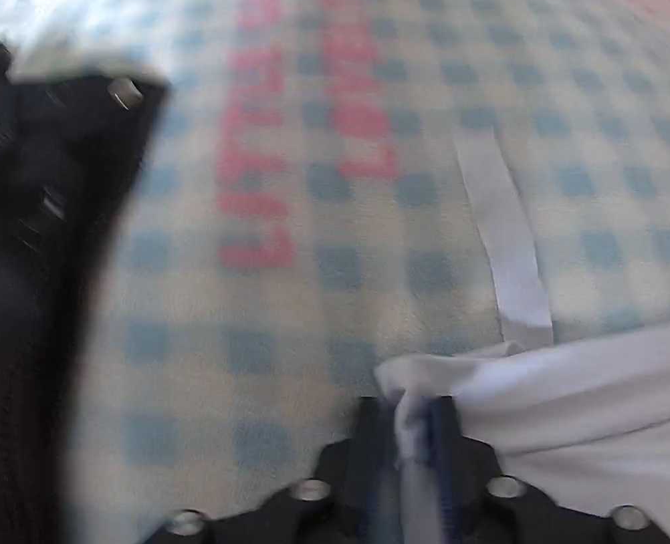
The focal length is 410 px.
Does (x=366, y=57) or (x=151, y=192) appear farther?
(x=366, y=57)

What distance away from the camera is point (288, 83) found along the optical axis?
0.473ft

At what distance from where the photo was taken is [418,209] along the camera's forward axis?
11.5 centimetres

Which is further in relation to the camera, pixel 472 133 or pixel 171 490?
pixel 472 133

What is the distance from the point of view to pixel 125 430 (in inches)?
3.57

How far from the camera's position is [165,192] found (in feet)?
0.407

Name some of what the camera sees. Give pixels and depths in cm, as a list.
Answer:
- loose white strap (509, 248): 10.7 cm
- checked blanket (343, 62): 14.8 cm

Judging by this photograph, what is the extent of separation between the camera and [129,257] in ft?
0.374

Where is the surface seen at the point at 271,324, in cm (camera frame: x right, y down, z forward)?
(-1.6, 1.3, 10.1)

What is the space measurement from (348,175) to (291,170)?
1.8cm

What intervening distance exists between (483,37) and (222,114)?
11.8cm

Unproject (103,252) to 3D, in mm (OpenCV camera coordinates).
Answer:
(-74, -7, 116)

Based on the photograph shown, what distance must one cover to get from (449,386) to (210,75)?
0.484ft

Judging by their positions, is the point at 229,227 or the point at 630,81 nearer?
the point at 229,227

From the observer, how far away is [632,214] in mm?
111

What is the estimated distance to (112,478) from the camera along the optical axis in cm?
8.5

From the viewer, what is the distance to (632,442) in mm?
85

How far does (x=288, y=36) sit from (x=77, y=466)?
0.577 feet
